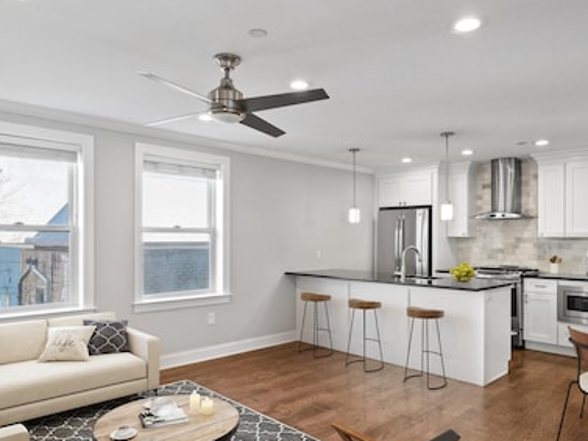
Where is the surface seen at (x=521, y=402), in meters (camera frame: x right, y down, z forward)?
(2.00, 1.60, 4.06)

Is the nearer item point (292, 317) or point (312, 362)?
point (312, 362)

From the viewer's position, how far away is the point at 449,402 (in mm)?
4086

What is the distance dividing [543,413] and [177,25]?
3.96 meters

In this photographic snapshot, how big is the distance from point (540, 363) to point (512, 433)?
2.29 meters

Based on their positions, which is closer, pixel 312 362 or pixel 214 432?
pixel 214 432

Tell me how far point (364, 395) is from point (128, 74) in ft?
11.0

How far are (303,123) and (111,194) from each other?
2078mm

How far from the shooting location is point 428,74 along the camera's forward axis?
3.35 meters

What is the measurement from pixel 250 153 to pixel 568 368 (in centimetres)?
446

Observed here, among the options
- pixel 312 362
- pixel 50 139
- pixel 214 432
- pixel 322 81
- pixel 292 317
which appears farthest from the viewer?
pixel 292 317

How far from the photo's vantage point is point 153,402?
10.5ft

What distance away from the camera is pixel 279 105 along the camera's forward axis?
9.50 feet

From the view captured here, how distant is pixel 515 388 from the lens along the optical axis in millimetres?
4447

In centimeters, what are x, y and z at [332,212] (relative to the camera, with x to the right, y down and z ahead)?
(60, -11, 717)

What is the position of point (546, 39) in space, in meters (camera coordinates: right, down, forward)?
(1.46, -1.04, 2.73)

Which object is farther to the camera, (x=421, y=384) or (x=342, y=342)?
(x=342, y=342)

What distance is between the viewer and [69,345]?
392 cm

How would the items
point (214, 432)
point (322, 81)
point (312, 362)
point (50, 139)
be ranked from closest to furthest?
point (214, 432) → point (322, 81) → point (50, 139) → point (312, 362)

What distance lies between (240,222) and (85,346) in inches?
97.0

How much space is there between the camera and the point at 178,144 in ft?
17.7

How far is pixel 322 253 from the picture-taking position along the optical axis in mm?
6990

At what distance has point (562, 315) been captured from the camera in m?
5.69
